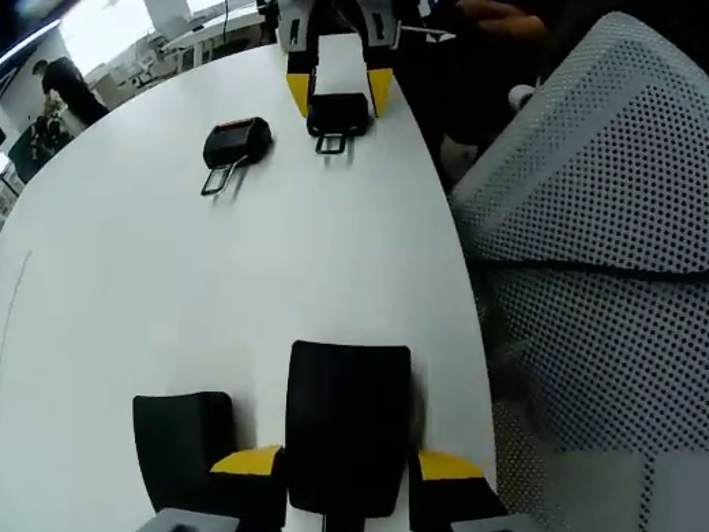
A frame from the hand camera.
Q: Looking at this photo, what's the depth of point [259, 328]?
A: 14.6 centimeters
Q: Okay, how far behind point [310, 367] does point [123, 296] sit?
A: 5.8 centimeters
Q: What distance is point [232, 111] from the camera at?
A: 27.2 centimeters
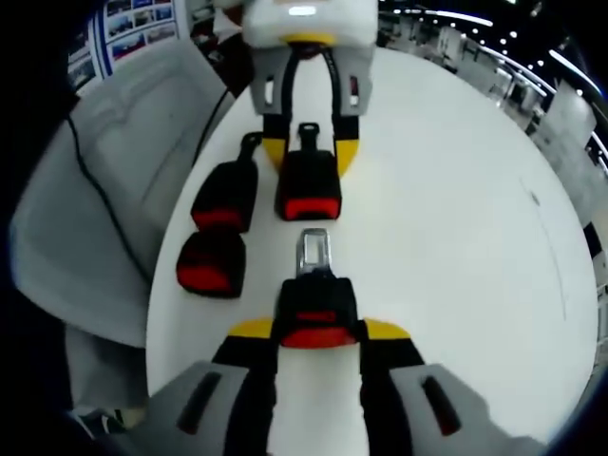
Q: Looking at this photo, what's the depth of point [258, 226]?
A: 17.5 centimeters
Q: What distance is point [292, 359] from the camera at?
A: 12.1 centimeters
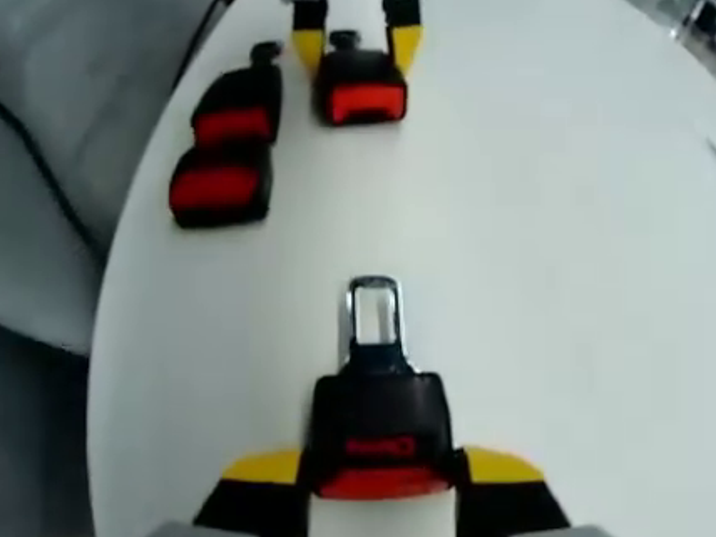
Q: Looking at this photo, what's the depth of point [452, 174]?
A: 19.7 centimeters
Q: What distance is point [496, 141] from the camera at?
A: 21.4 centimeters
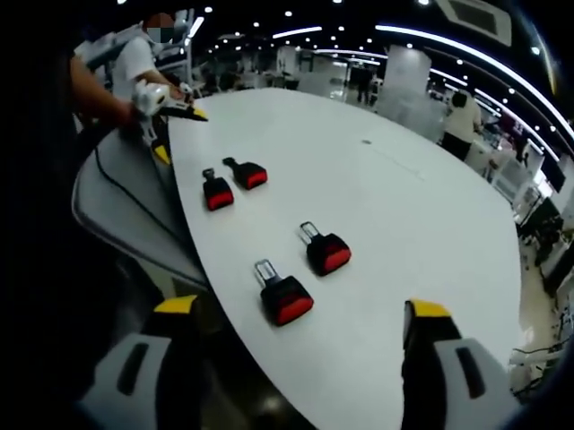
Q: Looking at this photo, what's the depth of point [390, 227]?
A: 32.0 centimeters
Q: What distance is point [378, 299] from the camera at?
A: 22.4 centimeters
